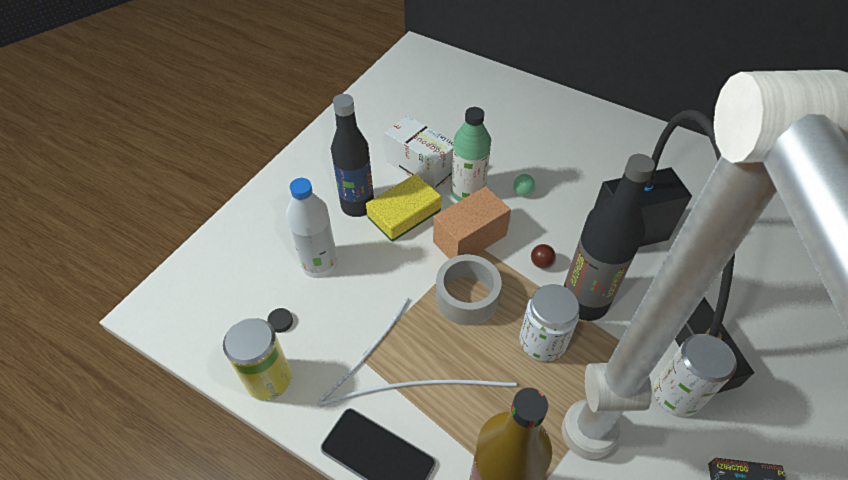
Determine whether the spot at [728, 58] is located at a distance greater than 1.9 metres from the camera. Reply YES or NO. NO.
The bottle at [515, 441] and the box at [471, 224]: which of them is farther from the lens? The box.
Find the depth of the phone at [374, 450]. 0.774 metres.
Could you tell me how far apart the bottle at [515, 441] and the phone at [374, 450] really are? 0.290 metres.
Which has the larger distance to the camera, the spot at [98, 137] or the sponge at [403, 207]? The spot at [98, 137].
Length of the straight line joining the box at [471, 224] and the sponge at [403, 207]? 0.130 metres.
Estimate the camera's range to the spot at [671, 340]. 0.546 metres.
